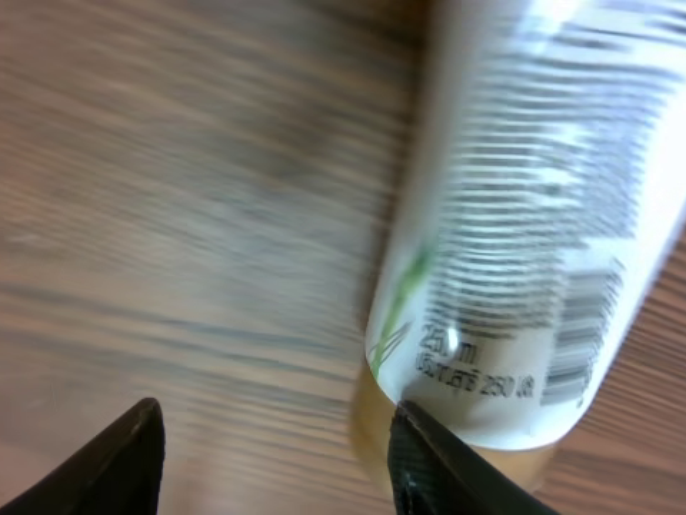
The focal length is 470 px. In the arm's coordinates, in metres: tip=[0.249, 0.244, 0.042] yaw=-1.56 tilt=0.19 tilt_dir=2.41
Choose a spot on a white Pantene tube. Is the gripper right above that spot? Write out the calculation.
White Pantene tube: pixel (582, 93)
Going straight down, the gripper lands at: (296, 285)
Offset right in the image ≈ 0.055 m
Offset up in the image ≈ 0.059 m
Image right, in the arm's axes = (cos(yaw), sin(yaw)) = (cos(-1.56), sin(-1.56)) = (0.011, -1.000)
Image up, in the arm's axes = (-sin(yaw), cos(yaw)) = (1.000, 0.011)
Move = offset right * image right + offset up * image up = 0.055 * (0.011, -1.000) + 0.059 * (1.000, 0.011) = (0.060, -0.054) m
Target = tip + move = (0.249, 0.244) + (0.060, -0.054) = (0.309, 0.190) m
Distance to move = sqrt(0.060^2 + (-0.054)^2) = 0.081 m
Lined up (within 0.02 m)? 0.081 >= 0.02, so no
